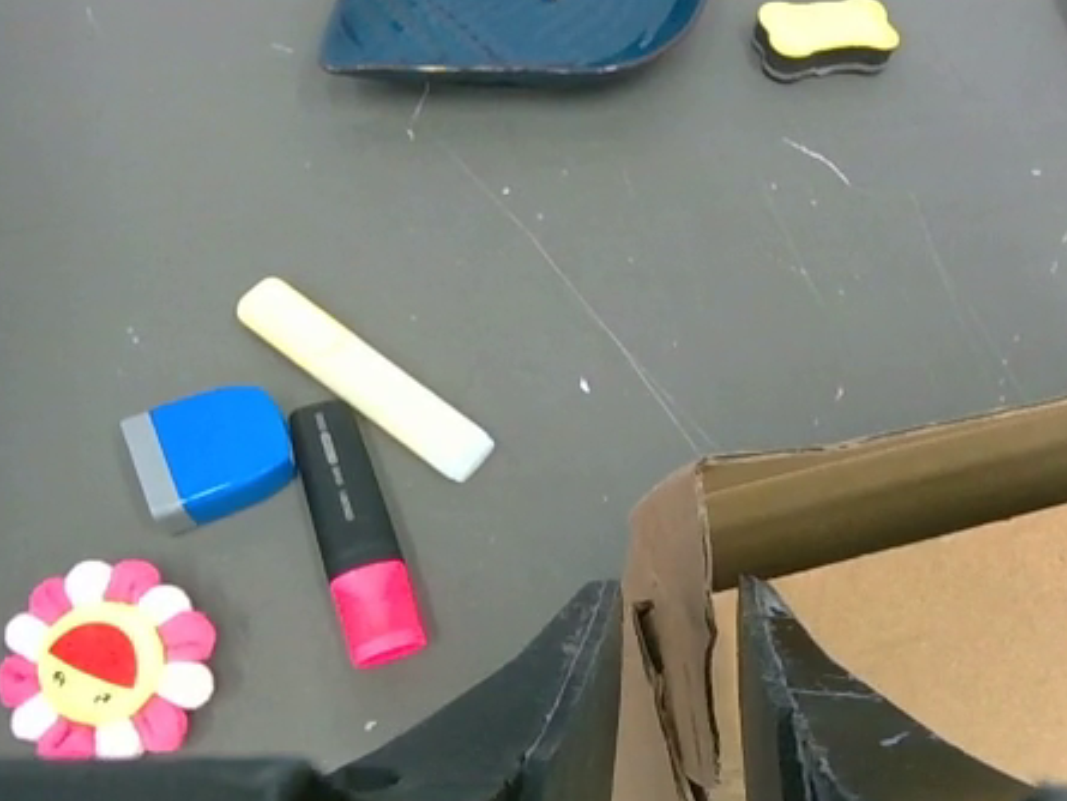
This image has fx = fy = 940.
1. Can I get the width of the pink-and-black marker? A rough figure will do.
28mm.
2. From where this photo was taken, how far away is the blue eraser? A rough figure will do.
340mm.
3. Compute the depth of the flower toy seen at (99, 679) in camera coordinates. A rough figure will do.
306mm.
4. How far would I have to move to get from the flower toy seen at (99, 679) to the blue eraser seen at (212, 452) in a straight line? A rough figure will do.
86mm.
